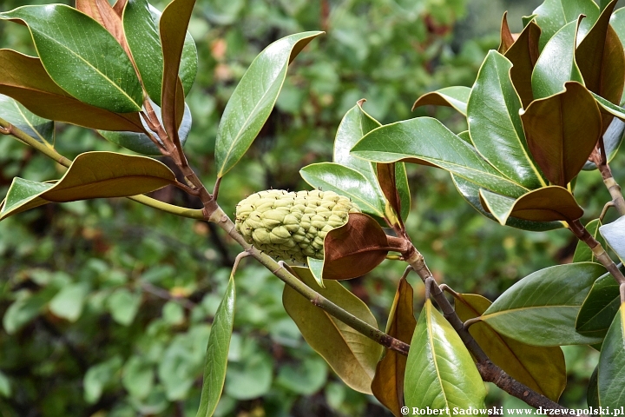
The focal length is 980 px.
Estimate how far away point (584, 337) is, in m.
0.669
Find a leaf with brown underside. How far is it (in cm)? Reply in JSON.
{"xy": [334, 331], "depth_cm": 74.3}
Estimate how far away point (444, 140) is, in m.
0.637
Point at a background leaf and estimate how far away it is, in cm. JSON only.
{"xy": [255, 100], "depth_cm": 70.7}
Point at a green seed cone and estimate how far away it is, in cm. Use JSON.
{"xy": [292, 221], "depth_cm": 65.3}
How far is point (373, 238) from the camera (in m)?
0.634
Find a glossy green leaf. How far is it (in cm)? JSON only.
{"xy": [433, 152], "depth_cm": 62.8}
